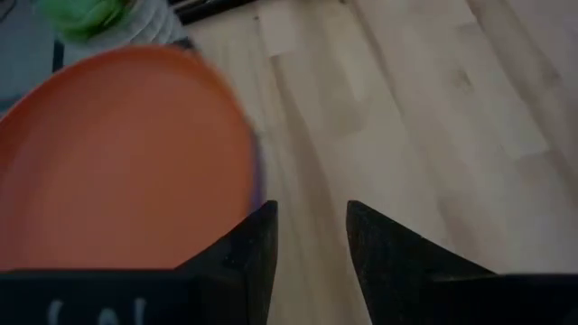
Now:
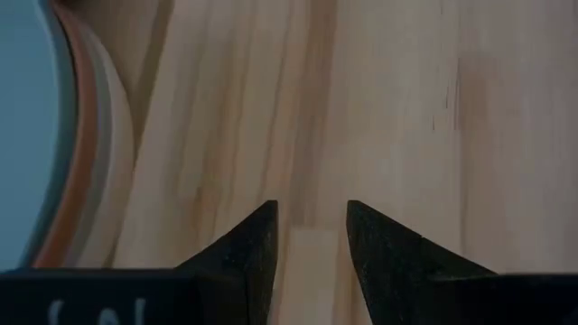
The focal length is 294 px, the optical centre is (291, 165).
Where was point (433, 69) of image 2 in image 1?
[427, 218]
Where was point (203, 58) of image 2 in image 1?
hidden
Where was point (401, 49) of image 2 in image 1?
[395, 206]
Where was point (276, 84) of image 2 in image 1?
[303, 263]
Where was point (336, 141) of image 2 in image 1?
hidden
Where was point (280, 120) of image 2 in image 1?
[319, 297]
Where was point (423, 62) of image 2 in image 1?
[416, 214]
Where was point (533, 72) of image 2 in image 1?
[498, 203]
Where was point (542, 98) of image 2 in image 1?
[513, 223]
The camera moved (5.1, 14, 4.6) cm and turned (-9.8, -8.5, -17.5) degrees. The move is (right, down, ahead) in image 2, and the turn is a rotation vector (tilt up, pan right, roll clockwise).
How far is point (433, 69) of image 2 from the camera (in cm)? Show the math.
Same point in image 1: (427, 218)
Lens distortion: small
With the camera's turn undone = (427, 218) rotated by (9.8, 8.5, 17.5) degrees = (462, 217)
Disparity in y = 217 − 69 = 148 px
Pixels from centre = 217 − 165 = 52 px
Depth = (focal length × move down − pixels from centre × move ahead) ÷ disparity = (294 × 14 − 52 × 4.6) ÷ 148 = (4116 − 239.2) ÷ 148 = 3876.8 ÷ 148 = 26.2 cm
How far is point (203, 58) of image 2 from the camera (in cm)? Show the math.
Same point in image 1: hidden, so can't triangulate
Estimated depth ≈ 31.7 cm
